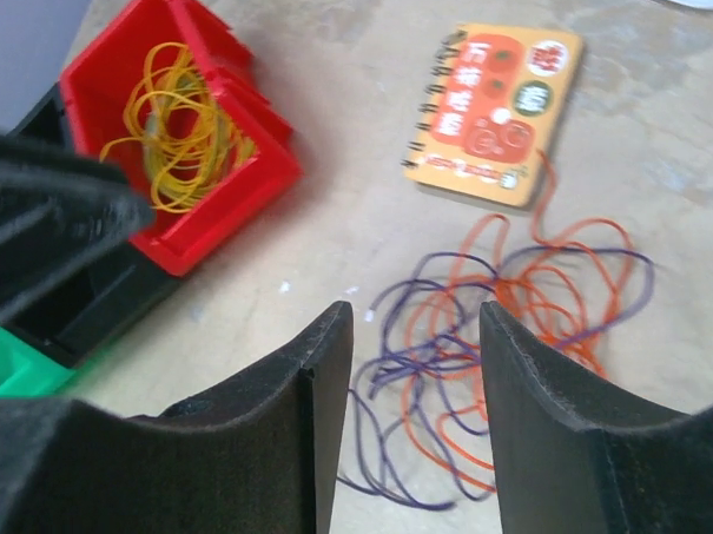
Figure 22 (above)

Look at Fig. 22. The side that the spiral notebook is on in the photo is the right.
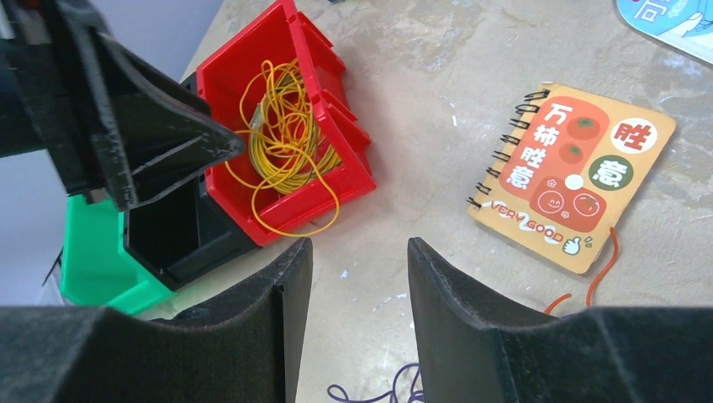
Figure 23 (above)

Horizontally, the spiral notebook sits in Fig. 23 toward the right.
